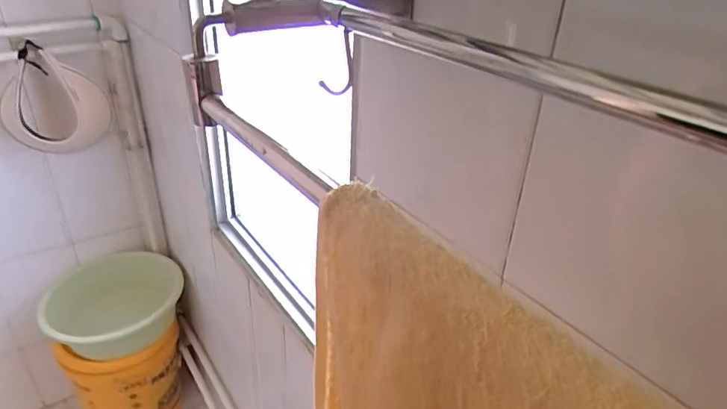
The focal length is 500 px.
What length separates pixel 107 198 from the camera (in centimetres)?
134.0

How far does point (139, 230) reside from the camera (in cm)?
144.0

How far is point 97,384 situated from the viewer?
1341 mm

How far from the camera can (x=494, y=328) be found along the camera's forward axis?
5.90 inches

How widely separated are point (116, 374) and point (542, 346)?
1.423 meters

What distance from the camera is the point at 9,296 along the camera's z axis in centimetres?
135.2

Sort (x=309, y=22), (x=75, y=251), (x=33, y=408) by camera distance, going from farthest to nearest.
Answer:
(x=33, y=408) > (x=75, y=251) > (x=309, y=22)

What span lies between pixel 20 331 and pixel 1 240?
0.319m

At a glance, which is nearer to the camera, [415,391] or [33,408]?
[415,391]

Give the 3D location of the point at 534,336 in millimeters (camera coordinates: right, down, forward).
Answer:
(49, 38, 143)

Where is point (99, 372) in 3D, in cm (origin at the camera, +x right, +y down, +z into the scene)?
(-68.6, 43.6, 130.0)

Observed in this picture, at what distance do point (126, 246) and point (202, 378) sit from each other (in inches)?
17.45

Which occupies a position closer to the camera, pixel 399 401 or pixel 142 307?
pixel 399 401

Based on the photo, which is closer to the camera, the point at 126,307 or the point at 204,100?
the point at 204,100

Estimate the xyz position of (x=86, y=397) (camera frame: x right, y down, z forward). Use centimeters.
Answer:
(-77.1, 53.8, 139.5)

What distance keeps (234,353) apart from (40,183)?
2.132ft

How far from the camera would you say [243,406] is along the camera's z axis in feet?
4.218

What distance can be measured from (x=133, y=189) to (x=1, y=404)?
0.776 m

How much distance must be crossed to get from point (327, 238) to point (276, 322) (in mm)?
1072

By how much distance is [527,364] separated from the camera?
14.0 centimetres

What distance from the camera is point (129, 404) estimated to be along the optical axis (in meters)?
1.409

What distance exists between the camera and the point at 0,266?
1.291 m

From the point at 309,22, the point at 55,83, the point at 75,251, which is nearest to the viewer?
the point at 309,22
